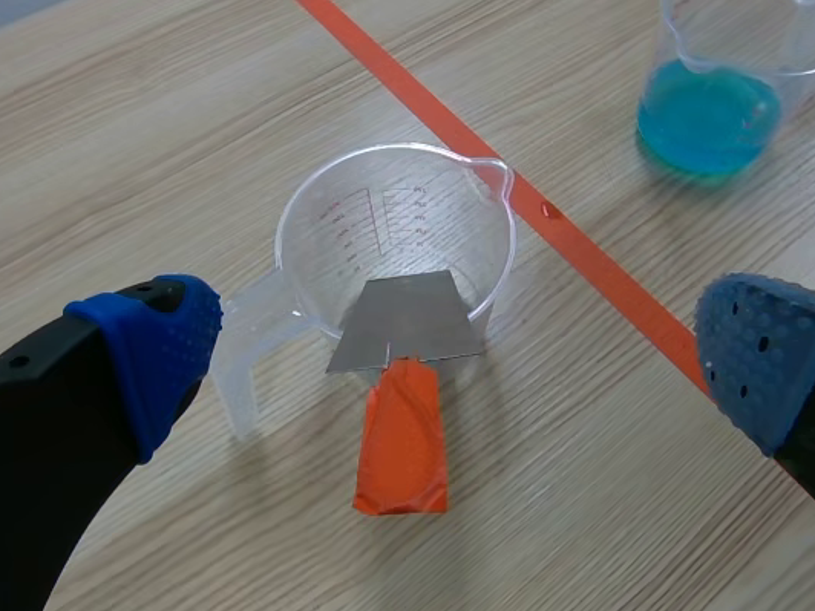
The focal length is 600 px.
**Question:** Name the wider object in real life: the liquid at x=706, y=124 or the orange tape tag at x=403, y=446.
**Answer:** liquid

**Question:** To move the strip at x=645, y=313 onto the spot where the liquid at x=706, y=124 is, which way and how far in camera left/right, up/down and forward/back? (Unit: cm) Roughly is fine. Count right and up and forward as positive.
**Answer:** [+4, +10, +1]

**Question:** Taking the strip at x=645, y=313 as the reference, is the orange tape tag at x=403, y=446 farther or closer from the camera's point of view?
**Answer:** closer

